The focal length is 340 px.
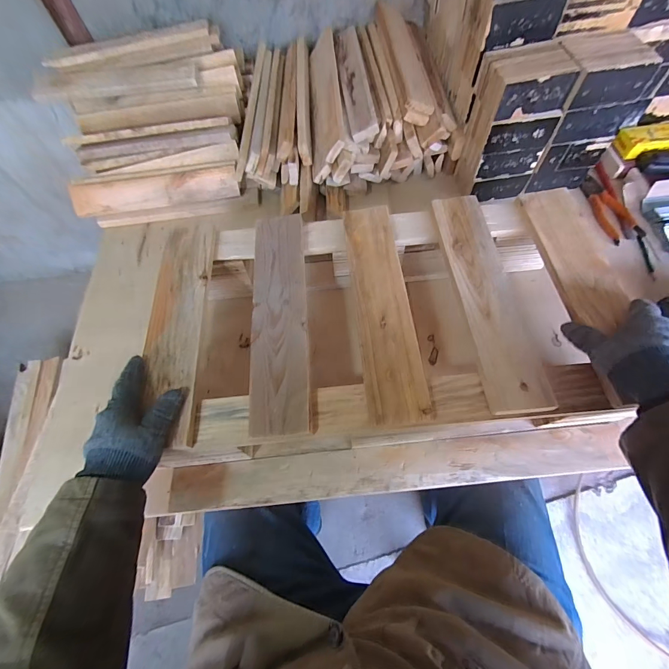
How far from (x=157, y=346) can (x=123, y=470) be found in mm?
168

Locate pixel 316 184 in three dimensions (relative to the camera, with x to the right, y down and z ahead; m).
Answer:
(-0.036, -0.307, 0.701)

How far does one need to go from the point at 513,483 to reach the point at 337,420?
332 millimetres

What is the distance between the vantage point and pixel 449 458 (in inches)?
19.32

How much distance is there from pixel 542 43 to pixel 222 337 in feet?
2.336

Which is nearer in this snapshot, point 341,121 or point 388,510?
point 341,121

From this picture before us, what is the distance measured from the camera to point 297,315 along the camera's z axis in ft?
1.538

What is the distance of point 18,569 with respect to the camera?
0.286m

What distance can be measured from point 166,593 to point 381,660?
0.790 m

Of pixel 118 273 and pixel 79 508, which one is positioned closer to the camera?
pixel 79 508

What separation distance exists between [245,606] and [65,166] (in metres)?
1.357

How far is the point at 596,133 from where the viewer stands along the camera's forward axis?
1.988ft

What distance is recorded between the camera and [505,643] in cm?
39.6

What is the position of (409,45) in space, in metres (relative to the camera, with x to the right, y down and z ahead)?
(0.160, -0.615, 0.728)

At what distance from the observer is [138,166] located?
75.4 centimetres

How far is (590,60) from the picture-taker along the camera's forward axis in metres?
0.517

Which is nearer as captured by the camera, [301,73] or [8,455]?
[301,73]

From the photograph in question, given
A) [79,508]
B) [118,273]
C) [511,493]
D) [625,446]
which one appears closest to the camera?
[79,508]

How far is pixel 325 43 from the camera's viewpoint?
745 millimetres

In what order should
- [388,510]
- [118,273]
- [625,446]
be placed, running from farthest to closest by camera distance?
[388,510] > [118,273] > [625,446]

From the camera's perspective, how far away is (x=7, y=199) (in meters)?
1.315

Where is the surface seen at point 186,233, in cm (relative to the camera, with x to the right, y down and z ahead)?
(-24.1, -16.5, 55.9)

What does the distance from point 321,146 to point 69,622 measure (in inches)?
29.81
